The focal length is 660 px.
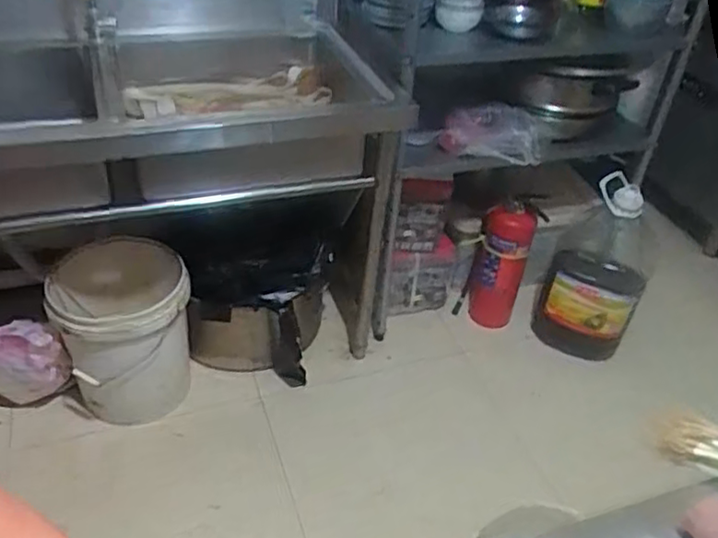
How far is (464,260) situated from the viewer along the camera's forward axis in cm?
189.3

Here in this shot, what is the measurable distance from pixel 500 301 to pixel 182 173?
98.0 cm

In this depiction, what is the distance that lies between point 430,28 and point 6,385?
124.5cm

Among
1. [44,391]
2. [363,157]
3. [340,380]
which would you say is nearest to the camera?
[363,157]

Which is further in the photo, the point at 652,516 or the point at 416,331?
the point at 416,331

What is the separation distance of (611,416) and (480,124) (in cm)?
84.7

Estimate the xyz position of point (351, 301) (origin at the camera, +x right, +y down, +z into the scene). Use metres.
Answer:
(-0.018, 0.082, 1.659)

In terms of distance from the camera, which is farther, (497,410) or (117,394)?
(497,410)

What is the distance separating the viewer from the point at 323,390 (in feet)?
5.629

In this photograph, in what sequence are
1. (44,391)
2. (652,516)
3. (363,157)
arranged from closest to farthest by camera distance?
(652,516) < (363,157) < (44,391)

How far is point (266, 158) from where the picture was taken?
1.333 metres

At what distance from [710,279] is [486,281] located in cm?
82.4

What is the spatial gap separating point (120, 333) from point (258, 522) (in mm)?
498

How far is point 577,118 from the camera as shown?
1591 mm

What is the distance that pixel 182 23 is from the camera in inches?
62.89

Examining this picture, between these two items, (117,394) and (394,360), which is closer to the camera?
(117,394)

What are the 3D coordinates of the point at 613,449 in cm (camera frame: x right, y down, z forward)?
(66.6, 47.2, 173.6)

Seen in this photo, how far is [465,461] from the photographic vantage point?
1.797 meters

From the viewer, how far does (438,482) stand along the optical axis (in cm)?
178.1

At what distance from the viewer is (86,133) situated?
1181 mm

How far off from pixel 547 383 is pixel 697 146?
0.940 meters

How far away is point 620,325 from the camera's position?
174.6cm

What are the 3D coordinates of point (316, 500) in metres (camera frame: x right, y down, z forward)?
(-0.109, 0.597, 1.708)
